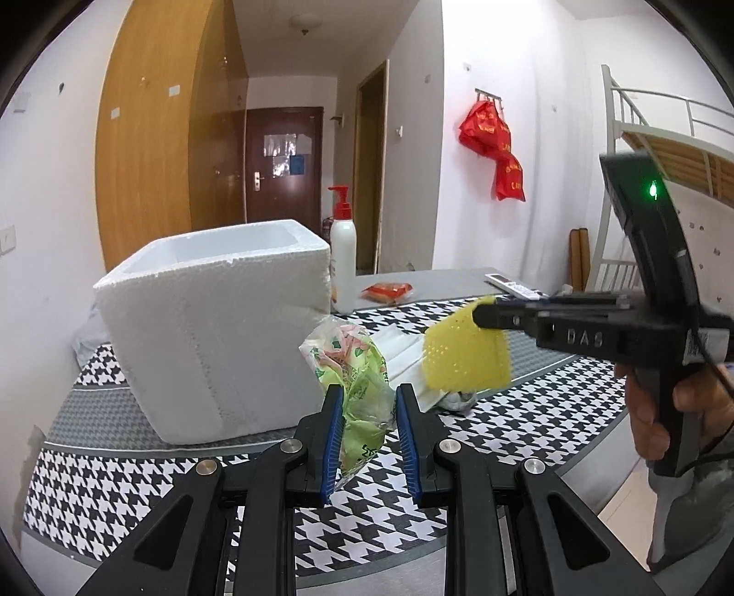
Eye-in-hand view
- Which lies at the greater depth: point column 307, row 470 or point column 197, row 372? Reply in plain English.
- I'd go with point column 197, row 372.
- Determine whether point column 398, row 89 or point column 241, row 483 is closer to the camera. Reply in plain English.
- Point column 241, row 483 is closest.
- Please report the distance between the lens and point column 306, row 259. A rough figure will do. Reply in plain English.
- I'd estimate 18 centimetres.
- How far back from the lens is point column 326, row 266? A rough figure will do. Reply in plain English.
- About 19 centimetres.
